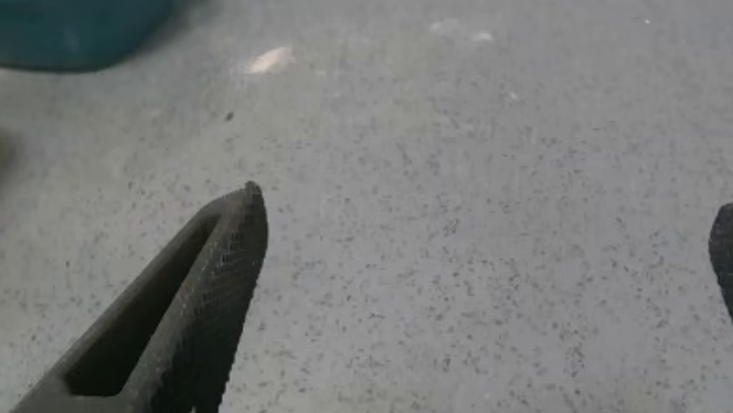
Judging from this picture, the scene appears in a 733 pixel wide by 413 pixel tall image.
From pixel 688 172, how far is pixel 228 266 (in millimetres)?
359

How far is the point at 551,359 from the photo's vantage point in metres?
0.28

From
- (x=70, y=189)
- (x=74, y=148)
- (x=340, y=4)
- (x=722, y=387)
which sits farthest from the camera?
(x=340, y=4)

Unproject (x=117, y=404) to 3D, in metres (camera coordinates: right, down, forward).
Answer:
(-0.030, 0.024, 0.075)

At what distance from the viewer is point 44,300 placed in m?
0.34

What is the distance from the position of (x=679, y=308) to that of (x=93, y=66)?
1.541ft

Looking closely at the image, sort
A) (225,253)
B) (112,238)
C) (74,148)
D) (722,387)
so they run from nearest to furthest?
(225,253)
(722,387)
(112,238)
(74,148)

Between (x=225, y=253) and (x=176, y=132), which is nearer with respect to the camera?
(x=225, y=253)

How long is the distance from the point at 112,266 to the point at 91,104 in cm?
18.2

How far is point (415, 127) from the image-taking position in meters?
0.44

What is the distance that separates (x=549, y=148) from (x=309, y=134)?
0.544 feet

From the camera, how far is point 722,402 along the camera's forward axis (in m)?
0.26

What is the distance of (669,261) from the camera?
32.4 cm

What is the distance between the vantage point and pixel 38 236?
1.258 ft

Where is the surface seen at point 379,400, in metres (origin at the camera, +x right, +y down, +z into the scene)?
(0.006, 0.089, 0.279)

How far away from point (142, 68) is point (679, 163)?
0.42 meters

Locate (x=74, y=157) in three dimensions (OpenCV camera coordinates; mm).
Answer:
(-196, -32, 441)

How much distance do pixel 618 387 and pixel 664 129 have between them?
218 millimetres

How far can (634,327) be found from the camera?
0.29 meters

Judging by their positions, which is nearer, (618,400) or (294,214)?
(618,400)

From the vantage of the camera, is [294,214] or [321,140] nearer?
[294,214]

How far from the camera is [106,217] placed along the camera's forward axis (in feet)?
1.28

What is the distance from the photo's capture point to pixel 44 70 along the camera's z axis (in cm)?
53.2
